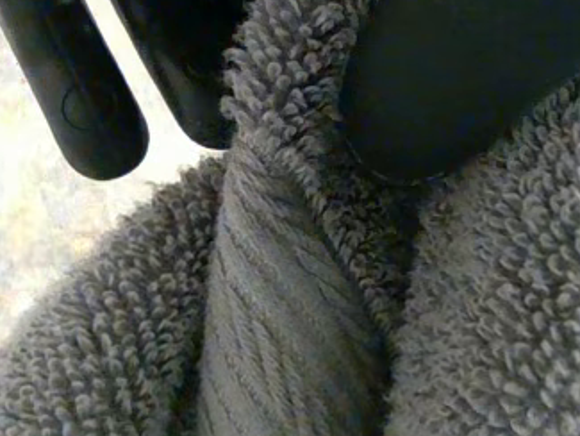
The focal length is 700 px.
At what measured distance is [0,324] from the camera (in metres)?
0.62

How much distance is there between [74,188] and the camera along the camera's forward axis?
24.82 inches

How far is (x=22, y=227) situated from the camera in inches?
24.54

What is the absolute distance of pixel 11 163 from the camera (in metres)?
0.62
